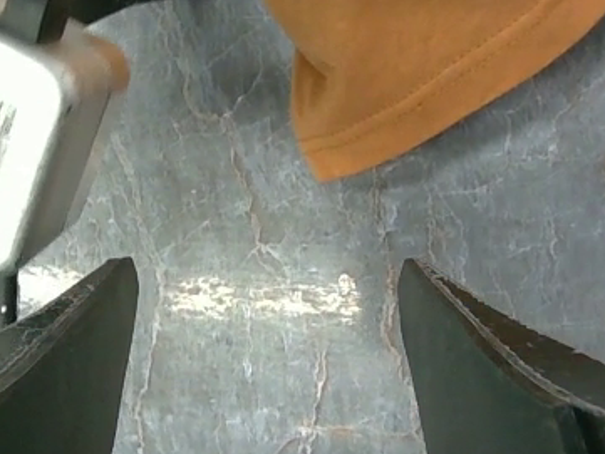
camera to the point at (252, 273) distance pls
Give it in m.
Somewhere near 0.250 m.

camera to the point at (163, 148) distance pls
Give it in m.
Somewhere near 0.261 m.

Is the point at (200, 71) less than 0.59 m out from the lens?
yes

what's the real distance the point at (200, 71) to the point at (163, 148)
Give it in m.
Somewhere around 0.034 m.

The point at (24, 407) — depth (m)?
It's 0.085 m away.

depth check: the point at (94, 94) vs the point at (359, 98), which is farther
The point at (359, 98), by depth.

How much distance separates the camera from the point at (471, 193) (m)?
I'd estimate 0.223 m.

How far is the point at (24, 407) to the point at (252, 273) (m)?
Around 0.166 m.

